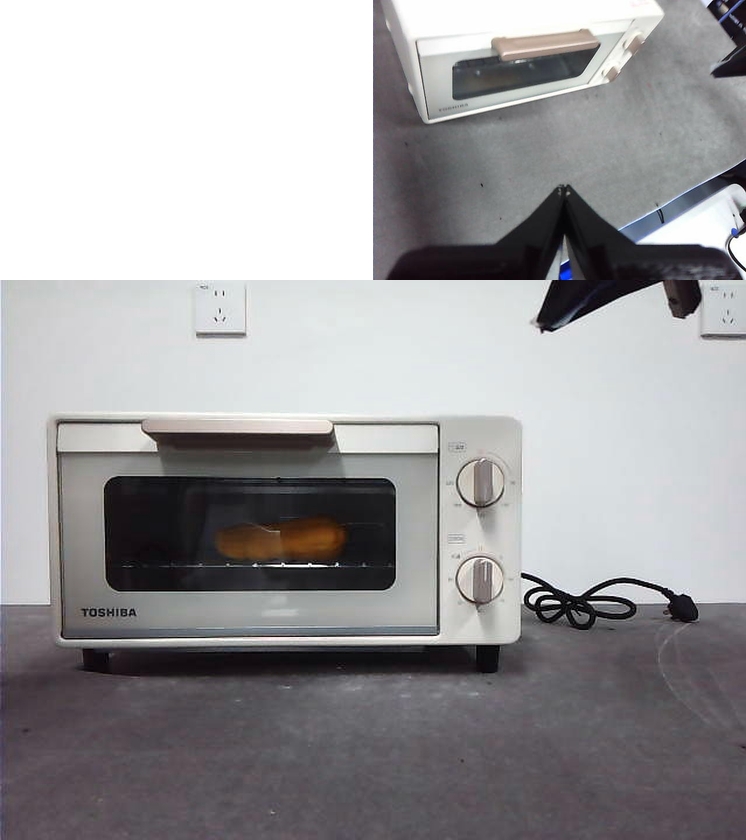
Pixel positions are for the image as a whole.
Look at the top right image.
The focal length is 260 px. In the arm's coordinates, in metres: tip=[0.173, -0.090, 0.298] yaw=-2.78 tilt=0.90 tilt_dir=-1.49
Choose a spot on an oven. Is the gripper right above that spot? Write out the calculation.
Oven: at (443, 26)
Spot straight below the gripper: (496, 256)
Gap right in the image ~ -0.093 m
Gap up in the image ~ 0.187 m
Image right, in the arm's axes = (cos(yaw), sin(yaw)) = (cos(-2.78), sin(-2.78)) = (-0.935, -0.354)
Image up, in the arm's axes = (-sin(yaw), cos(yaw)) = (0.354, -0.935)
Move = gap right * image right + gap up * image up = -0.093 * (-0.935, -0.354) + 0.187 * (0.354, -0.935) = (0.153, -0.142) m
Target = tip + move = (0.173, -0.090) + (0.153, -0.142) = (0.326, -0.232) m
Distance to move = sqrt(0.153**2 + (-0.142)**2) = 0.209 m
Lined up (within 0.02 m)? 0.209 >= 0.02, so no
